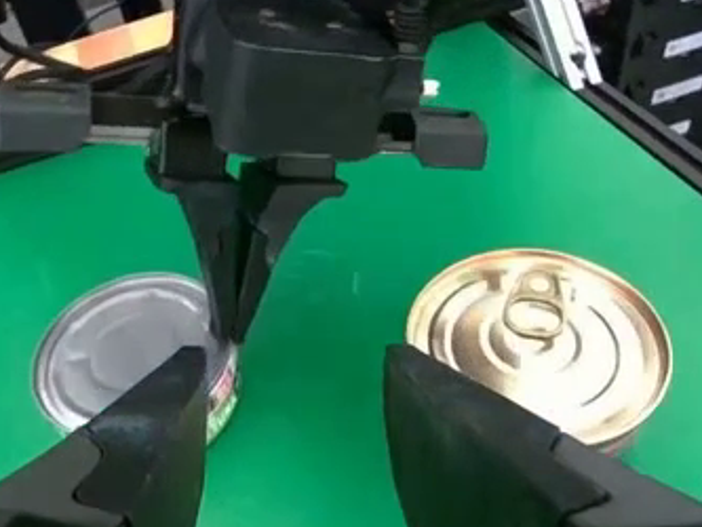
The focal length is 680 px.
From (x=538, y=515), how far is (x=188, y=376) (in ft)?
0.146

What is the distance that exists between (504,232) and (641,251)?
5.9 cm

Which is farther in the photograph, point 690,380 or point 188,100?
point 690,380

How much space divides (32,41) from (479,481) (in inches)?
30.04

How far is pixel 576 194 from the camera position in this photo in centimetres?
35.9

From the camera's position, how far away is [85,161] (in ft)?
1.398

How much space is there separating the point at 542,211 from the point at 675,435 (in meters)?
0.125

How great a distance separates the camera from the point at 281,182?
25.5 centimetres

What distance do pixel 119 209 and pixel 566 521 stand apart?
36.4 cm

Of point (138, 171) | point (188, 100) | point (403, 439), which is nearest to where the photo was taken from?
point (403, 439)

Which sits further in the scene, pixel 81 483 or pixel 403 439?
pixel 403 439

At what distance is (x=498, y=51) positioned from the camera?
0.464m

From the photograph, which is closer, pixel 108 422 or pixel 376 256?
pixel 108 422

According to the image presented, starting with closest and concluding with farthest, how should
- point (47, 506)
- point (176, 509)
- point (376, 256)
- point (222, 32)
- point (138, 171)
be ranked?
point (47, 506) < point (176, 509) < point (222, 32) < point (376, 256) < point (138, 171)

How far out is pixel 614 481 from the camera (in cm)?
6.8

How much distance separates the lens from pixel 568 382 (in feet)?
0.771

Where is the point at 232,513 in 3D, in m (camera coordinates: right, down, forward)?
(-0.045, 0.094, 0.254)

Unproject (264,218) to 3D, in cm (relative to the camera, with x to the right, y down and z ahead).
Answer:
(-3.3, -1.7, 25.9)

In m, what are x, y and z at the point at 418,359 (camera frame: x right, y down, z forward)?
(0.009, 0.014, 0.102)

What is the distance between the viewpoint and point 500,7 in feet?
1.617

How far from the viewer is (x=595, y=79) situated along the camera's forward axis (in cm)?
42.9

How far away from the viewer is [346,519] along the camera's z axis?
25.0 centimetres

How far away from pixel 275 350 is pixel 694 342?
0.554 feet
